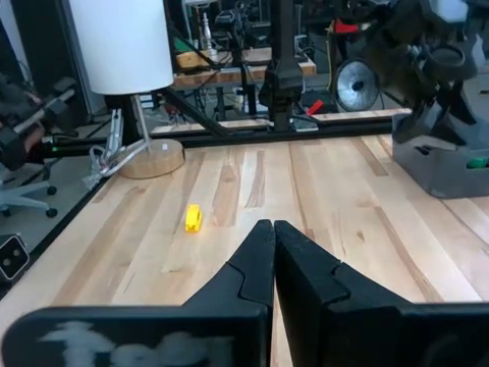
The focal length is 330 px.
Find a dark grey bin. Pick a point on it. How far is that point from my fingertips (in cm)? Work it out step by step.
Where the fingertips would meet: pixel (279, 240), depth: about 10.9 cm
Dark grey bin: pixel (436, 166), depth: about 47.9 cm
Forward = object depth - fingertip depth = 47.9 - 10.9 = 37.0 cm
Right of the fingertips: about 26.5 cm
Down from the fingertips: about -4.3 cm
Total distance = sqrt(forward^2 + right^2 + down^2) = sqrt(37.0^2 + 26.5^2 + (-4.3)^2) = 45.7 cm
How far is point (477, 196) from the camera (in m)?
0.498
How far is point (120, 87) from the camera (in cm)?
58.5
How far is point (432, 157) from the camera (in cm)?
48.1
